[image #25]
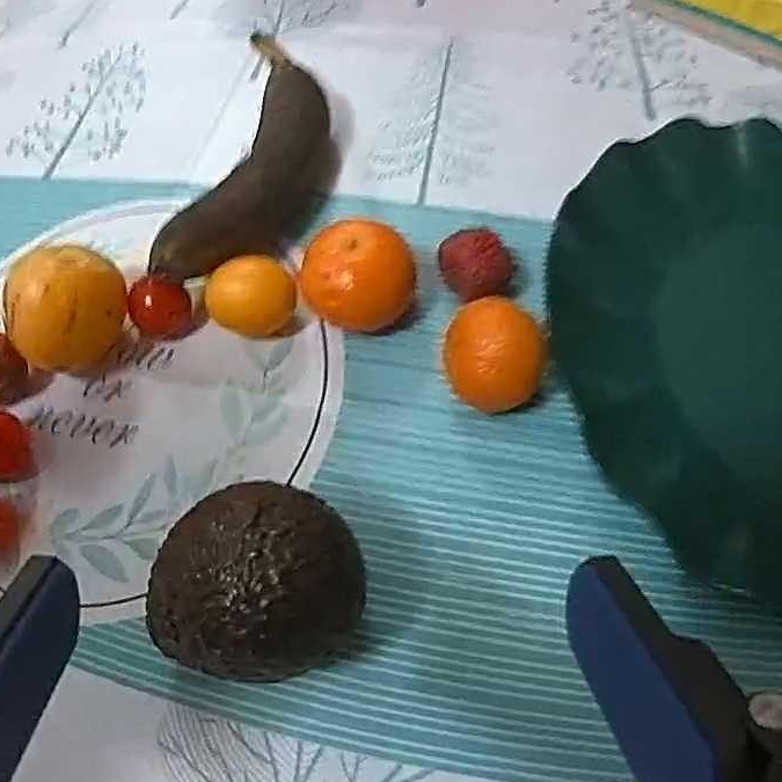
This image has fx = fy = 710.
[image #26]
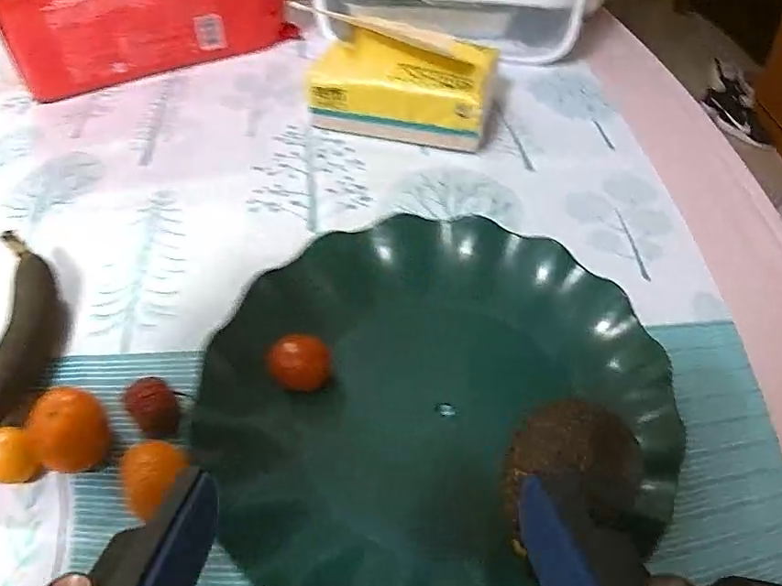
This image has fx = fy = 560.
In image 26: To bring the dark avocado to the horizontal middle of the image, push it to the left.
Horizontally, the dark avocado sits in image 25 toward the left.
